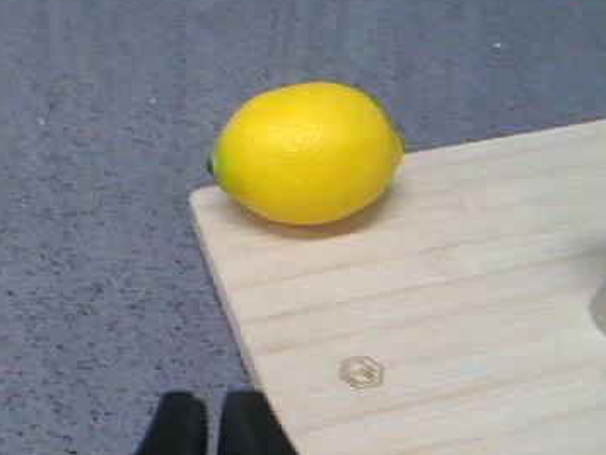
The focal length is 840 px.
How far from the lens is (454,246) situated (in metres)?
0.400

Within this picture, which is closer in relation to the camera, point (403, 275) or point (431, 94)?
point (403, 275)

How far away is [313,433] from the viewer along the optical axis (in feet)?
1.023

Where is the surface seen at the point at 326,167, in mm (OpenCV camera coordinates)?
(10, -26, 369)

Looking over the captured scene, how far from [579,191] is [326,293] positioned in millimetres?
155

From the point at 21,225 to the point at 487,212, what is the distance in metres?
0.237

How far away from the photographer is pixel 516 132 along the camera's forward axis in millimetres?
517

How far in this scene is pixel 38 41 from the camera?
593mm

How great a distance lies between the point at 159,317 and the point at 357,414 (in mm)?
109

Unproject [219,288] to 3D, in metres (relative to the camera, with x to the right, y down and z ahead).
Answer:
(-0.038, 0.028, 0.382)

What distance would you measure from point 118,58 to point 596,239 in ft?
1.096

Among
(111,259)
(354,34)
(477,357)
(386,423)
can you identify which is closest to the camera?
(386,423)

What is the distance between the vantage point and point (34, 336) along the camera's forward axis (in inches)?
14.48

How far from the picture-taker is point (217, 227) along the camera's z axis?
40.3 centimetres

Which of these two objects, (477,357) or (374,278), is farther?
(374,278)

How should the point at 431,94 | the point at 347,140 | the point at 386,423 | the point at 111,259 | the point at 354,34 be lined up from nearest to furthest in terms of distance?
the point at 386,423 → the point at 347,140 → the point at 111,259 → the point at 431,94 → the point at 354,34

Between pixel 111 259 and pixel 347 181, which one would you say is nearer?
pixel 347 181

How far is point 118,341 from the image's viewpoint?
1.208 feet

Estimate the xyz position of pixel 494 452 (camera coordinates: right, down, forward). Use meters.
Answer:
(0.067, 0.080, 0.311)

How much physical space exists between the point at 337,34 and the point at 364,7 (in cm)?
5.1

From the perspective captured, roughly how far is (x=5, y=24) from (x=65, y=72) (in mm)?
94

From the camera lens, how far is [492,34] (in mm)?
616

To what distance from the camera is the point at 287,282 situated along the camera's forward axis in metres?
0.375
